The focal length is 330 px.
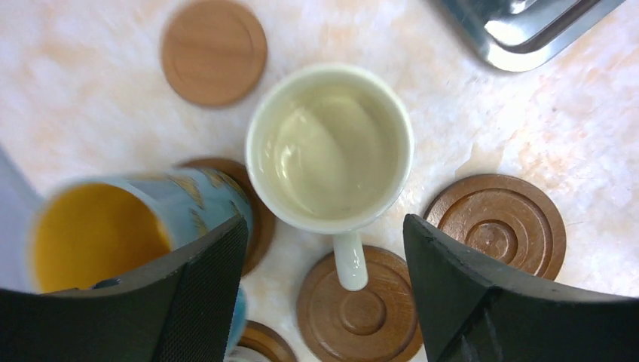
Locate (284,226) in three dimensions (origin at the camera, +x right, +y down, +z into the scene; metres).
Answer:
(-0.034, 0.039, 0.278)

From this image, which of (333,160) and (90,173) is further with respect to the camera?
(90,173)

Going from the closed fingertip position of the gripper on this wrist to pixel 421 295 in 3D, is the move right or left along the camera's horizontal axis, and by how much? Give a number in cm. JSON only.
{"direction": "right", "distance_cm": 3.6}

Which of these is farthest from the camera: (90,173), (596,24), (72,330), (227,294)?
(90,173)

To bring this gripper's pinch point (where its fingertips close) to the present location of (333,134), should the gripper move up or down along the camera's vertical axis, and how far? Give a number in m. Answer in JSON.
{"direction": "up", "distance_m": 0.056}

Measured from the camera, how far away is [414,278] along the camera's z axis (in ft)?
0.433

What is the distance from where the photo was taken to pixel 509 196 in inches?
9.88

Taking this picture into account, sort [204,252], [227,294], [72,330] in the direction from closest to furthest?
1. [72,330]
2. [204,252]
3. [227,294]

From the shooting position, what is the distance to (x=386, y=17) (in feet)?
0.845

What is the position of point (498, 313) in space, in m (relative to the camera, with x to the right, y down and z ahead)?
(0.037, 0.029, 0.070)

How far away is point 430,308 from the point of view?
0.112 m

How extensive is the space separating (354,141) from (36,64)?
294mm

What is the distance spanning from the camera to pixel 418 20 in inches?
10.06

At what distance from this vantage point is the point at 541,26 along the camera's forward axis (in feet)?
0.807

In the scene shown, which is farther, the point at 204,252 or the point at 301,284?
the point at 301,284

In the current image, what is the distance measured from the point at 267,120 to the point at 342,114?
0.082 metres

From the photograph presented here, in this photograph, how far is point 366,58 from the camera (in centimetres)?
26.1

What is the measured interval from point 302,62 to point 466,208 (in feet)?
0.578

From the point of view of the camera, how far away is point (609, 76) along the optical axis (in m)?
0.245

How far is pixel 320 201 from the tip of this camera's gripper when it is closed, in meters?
0.115

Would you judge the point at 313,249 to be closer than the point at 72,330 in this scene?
No

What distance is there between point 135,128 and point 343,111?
0.604ft

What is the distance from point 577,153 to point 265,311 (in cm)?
28.7

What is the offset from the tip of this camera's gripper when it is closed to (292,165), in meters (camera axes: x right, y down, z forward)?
(-0.025, -0.031, 0.107)

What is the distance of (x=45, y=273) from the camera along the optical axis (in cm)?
16.3

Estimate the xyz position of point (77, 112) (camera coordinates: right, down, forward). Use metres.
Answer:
(-0.222, -0.061, 0.289)

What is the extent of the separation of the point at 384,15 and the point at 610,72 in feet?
0.583
